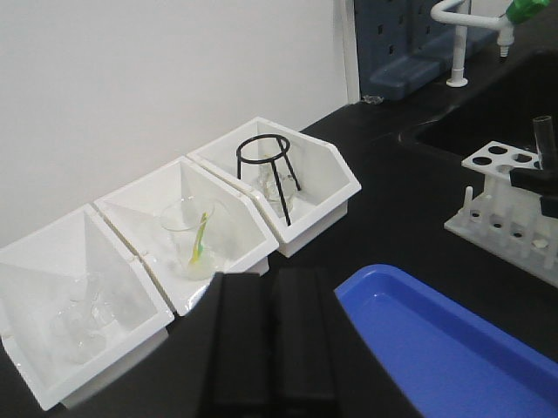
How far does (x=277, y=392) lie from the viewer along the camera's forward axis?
0.075 meters

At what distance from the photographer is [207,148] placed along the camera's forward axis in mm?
711

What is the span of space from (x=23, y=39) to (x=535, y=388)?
2.310 ft

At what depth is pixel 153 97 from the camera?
2.275 ft

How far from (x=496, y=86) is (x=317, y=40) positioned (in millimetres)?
414

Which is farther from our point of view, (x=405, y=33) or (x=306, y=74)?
(x=405, y=33)

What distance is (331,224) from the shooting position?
26.00 inches

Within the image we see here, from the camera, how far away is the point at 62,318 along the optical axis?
0.567 metres

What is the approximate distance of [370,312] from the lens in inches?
20.54

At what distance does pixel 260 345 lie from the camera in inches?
3.50

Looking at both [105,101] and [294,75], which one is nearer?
[105,101]

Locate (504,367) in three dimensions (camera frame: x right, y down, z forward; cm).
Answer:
(23.1, 17.4, 43.3)

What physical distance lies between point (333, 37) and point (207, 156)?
396mm

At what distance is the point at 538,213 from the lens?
0.507 m

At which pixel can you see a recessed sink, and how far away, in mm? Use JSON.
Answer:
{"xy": [488, 113], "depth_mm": 970}

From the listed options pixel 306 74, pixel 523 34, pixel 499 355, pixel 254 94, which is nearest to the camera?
pixel 499 355

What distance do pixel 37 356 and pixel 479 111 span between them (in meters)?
0.921

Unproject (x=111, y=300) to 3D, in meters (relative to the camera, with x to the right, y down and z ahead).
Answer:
(-0.219, 0.147, 0.587)
